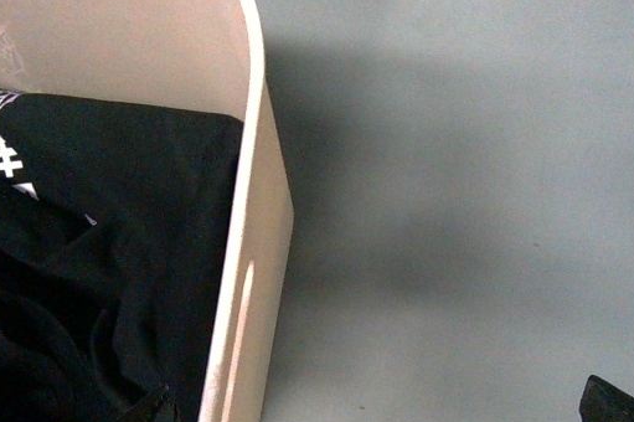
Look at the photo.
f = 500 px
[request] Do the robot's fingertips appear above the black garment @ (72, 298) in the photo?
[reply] No.
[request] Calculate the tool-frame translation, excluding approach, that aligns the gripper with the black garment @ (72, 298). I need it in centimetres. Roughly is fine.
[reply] 16 centimetres to the left; 8 centimetres down.
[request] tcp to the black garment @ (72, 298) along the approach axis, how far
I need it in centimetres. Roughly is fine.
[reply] Around 17 centimetres.
